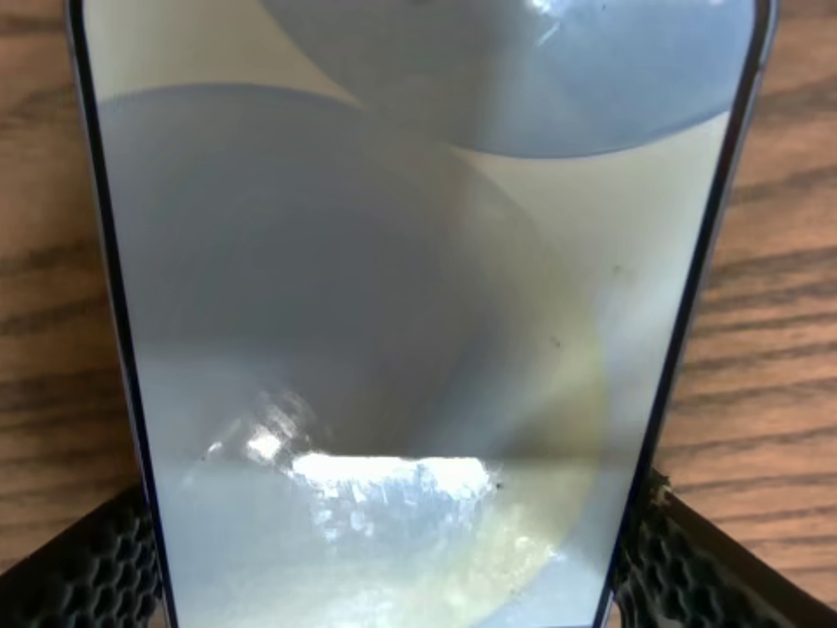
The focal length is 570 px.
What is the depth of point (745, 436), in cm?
9.1
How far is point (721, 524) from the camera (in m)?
0.099
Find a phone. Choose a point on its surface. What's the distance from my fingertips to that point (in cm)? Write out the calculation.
Where the fingertips would meet: pixel (360, 515), depth ≈ 9.5 cm
Phone: pixel (412, 177), depth ≈ 6.6 cm
Forward = object depth - fingertip depth = 6.6 - 9.5 = -2.9 cm
Right of the fingertips ≈ 0.6 cm
Down from the fingertips ≈ -5.0 cm
Total distance = sqrt(forward^2 + right^2 + down^2) = sqrt((-2.9)^2 + 0.6^2 + (-5.0)^2) = 5.8 cm
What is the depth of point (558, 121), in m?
0.062
